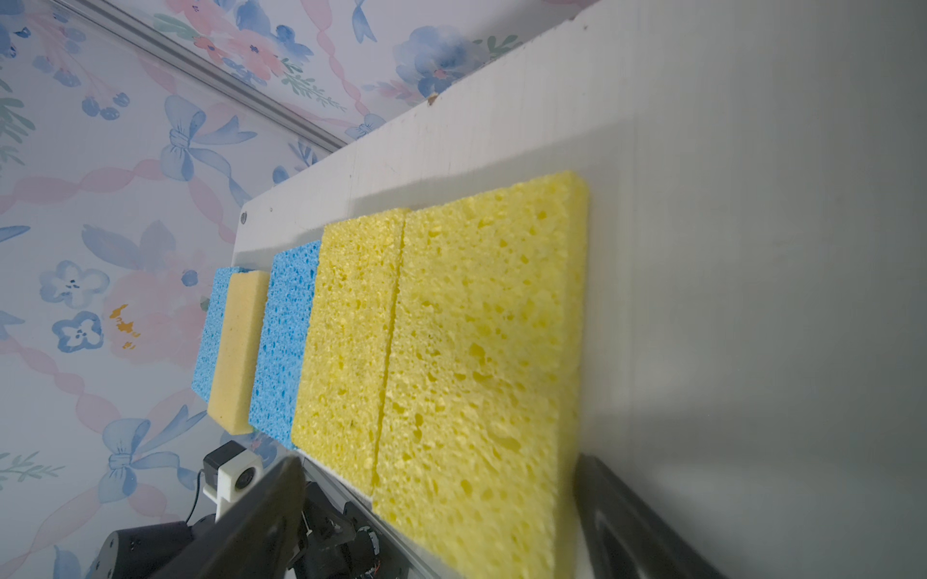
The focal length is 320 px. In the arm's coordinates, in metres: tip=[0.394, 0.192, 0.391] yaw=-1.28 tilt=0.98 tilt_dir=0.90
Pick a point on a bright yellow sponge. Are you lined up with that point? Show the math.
Bright yellow sponge: pixel (343, 382)
Going straight down, the gripper lands at: (472, 467)
Offset right in the image ~ -0.079 m
Offset up in the image ~ 0.026 m
Image right, in the arm's axes = (cos(yaw), sin(yaw)) = (cos(-1.28), sin(-1.28)) = (0.287, -0.958)
Image up, in the arm's axes = (-sin(yaw), cos(yaw)) = (0.958, 0.287)
Move = offset right * image right + offset up * image up = -0.079 * (0.287, -0.958) + 0.026 * (0.958, 0.287) = (0.002, 0.083) m
New position = tip + move = (0.394, 0.192) + (0.002, 0.083) = (0.396, 0.275) m
Length of the move = sqrt(0.002**2 + 0.083**2) = 0.083 m
Lined up (within 0.02 m)? 0.083 >= 0.02, so no
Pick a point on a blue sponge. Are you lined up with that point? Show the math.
Blue sponge: pixel (291, 292)
Going straight down, the gripper lands at: (472, 467)
Offset right in the image ~ -0.151 m
Offset up in the image ~ 0.082 m
Image right, in the arm's axes = (cos(yaw), sin(yaw)) = (cos(-1.28), sin(-1.28)) = (0.287, -0.958)
Image up, in the arm's axes = (-sin(yaw), cos(yaw)) = (0.958, 0.287)
Move = offset right * image right + offset up * image up = -0.151 * (0.287, -0.958) + 0.082 * (0.958, 0.287) = (0.035, 0.168) m
New position = tip + move = (0.394, 0.192) + (0.035, 0.168) = (0.429, 0.360) m
Length of the move = sqrt(0.035**2 + 0.168**2) = 0.172 m
Lined up (within 0.02 m)? 0.172 >= 0.02, so no
